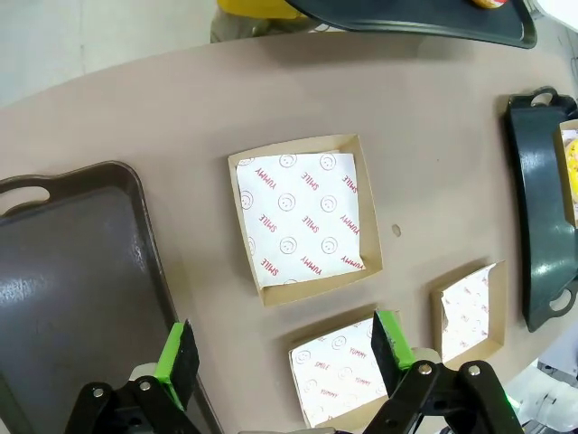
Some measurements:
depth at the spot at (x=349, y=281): 329 mm
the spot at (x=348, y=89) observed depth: 340 mm
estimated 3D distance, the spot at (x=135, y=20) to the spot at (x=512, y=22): 1163 mm
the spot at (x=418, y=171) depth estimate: 367 mm
